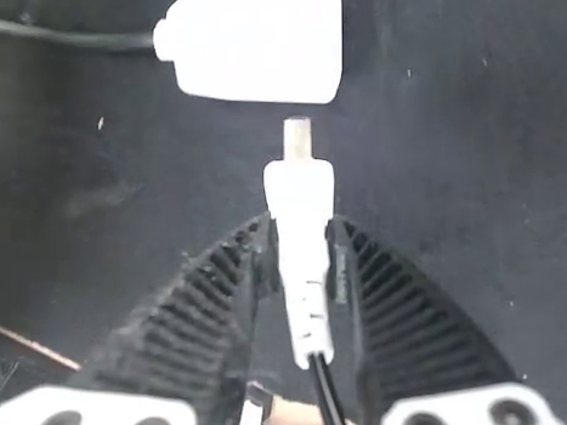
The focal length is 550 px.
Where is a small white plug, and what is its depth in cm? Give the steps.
Position in the image: (299, 182)
Edges: (292, 118), (316, 352)
Size in pixels = sqrt((316 - 292)^2 + (352 - 118)^2) = 235 px
True size: about 5.5 cm
Distance from the camera = focal length * true size / size in pixels = 550 * 5.5 / 235 = 12.9 cm
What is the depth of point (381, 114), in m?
0.182
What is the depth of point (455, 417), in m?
0.074
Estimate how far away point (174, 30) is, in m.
0.151
